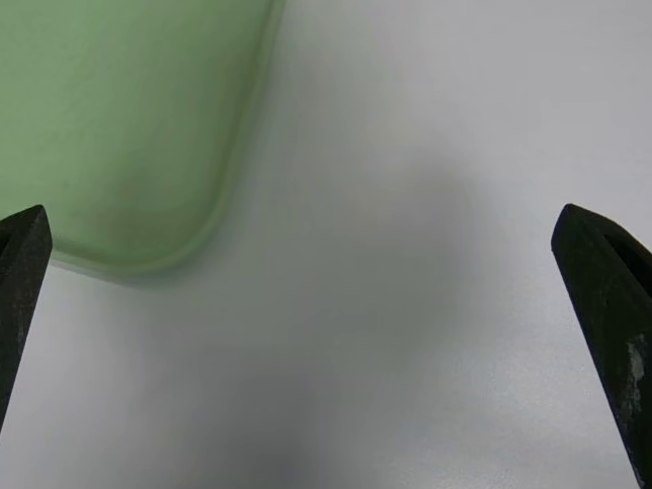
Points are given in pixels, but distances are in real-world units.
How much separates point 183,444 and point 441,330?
90 millimetres

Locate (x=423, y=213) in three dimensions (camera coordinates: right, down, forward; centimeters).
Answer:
(3.0, -1.0, 21.4)

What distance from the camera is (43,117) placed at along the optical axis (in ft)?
0.742

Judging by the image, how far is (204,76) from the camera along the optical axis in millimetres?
224

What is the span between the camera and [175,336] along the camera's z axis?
215 millimetres

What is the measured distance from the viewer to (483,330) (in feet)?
0.684

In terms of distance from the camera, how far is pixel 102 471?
0.210 meters

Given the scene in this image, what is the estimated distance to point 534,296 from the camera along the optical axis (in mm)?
209

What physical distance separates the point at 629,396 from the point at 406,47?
0.153 meters

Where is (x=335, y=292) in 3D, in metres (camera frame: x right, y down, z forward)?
(0.002, 0.016, 0.213)

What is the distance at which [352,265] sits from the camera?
0.214m

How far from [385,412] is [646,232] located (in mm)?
95

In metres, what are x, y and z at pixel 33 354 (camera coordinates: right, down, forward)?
(-0.102, 0.038, 0.217)

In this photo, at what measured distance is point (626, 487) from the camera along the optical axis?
0.200 m

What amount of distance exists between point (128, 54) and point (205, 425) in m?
0.132

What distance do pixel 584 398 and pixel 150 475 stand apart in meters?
0.137

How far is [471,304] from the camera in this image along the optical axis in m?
0.210

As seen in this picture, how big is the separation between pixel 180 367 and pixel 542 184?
5.08 inches
